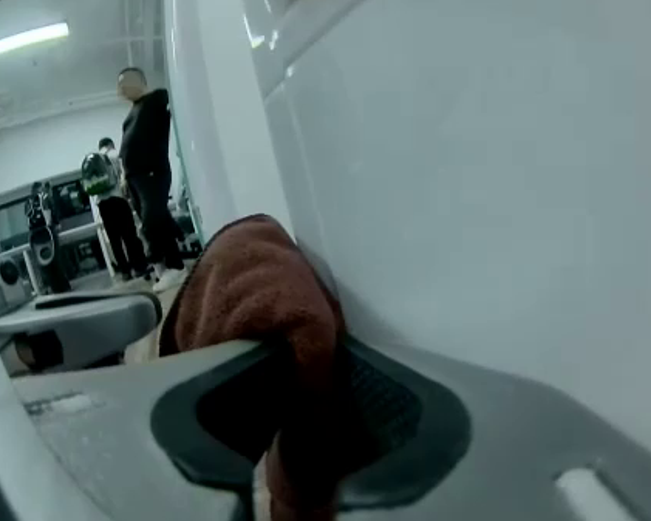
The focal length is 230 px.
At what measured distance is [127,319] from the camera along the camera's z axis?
107 millimetres

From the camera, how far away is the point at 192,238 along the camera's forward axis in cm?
207.3

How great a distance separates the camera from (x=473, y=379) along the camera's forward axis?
61 mm

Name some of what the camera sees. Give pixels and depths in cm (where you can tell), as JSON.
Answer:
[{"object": "white panel", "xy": [562, 190]}, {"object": "cloth", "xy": [260, 283], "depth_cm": 10.3}]

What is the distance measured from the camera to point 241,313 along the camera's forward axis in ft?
0.33

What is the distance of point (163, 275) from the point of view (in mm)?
1499

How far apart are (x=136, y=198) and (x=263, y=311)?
175.6 centimetres

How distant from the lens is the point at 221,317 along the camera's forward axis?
10.3cm

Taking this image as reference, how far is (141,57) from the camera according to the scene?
7.042 ft

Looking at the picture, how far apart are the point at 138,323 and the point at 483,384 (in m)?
0.16

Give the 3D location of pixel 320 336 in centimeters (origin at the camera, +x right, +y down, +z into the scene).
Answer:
(-0.2, 3.2, 9.8)

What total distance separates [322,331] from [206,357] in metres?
0.05

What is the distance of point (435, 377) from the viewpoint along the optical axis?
2.60 inches

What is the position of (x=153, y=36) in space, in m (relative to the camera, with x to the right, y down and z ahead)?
(-2.553, -3.159, 1.929)

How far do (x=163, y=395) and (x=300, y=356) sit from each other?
2.14 inches
